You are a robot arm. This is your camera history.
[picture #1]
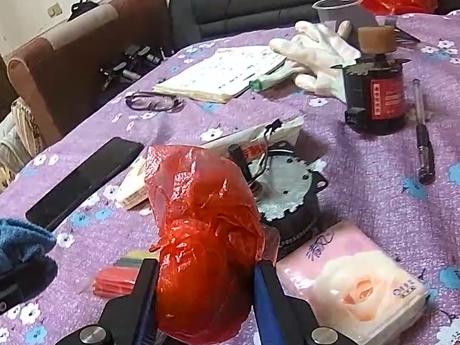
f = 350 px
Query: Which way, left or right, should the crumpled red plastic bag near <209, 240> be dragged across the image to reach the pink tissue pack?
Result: right
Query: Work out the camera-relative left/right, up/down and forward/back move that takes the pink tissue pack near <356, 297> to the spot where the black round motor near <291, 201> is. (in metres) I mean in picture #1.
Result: left: 0.028 meters, up: 0.047 meters and forward: 0.037 meters
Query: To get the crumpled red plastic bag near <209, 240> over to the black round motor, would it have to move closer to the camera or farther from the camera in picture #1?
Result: farther
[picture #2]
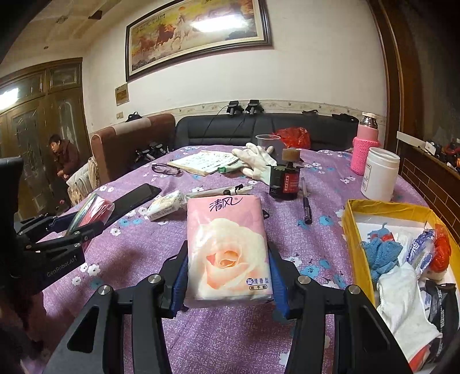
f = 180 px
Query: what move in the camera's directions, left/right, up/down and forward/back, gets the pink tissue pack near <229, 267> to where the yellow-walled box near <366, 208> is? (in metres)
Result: right: 0.235 meters, up: 0.023 meters and forward: 0.135 meters
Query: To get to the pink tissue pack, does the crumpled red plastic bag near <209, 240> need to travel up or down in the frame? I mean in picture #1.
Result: down
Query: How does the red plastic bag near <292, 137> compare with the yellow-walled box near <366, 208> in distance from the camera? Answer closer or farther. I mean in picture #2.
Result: farther
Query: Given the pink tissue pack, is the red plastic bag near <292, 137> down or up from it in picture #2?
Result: up
